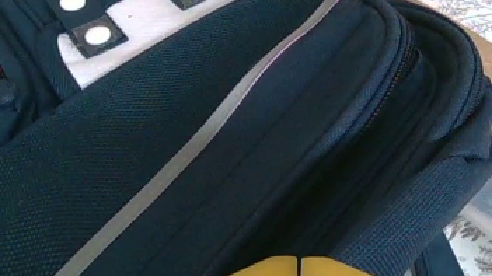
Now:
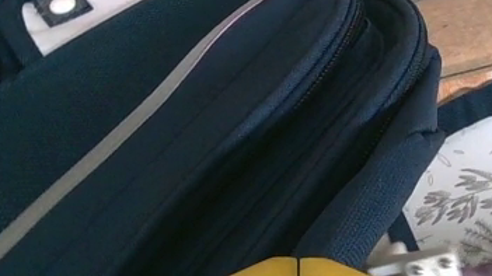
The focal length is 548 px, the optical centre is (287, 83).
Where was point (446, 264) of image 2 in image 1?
moved
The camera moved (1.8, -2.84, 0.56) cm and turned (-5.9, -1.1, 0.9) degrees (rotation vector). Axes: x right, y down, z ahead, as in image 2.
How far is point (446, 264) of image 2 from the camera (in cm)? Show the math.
In image 1: it moved, so can't triangulate
Estimated depth ≈ 16.6 cm
